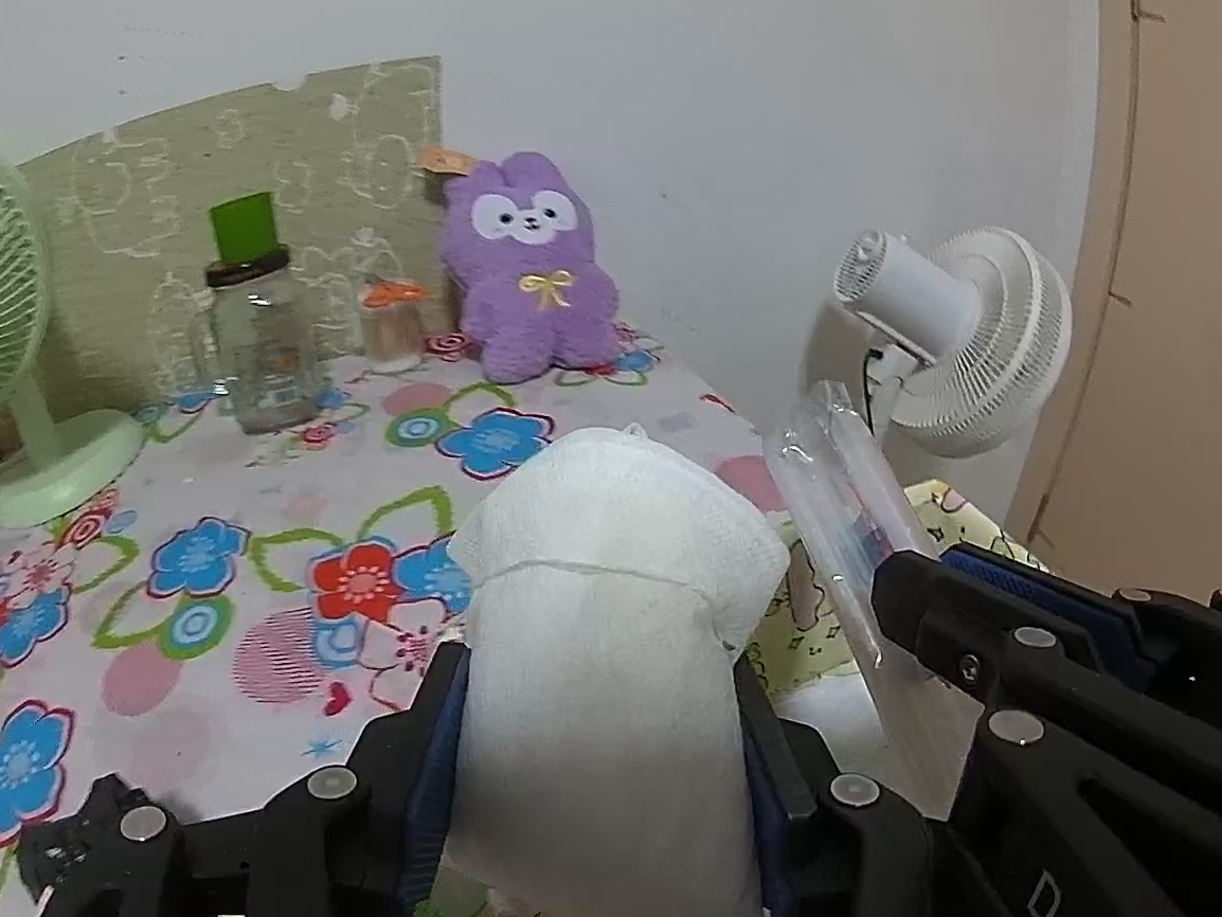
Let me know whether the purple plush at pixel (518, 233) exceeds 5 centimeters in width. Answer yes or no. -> Yes
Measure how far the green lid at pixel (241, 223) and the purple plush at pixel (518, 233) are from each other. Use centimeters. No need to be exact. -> 23 centimeters
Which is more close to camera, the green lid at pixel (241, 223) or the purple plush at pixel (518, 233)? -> The green lid
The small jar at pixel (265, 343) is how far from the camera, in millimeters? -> 449 millimeters
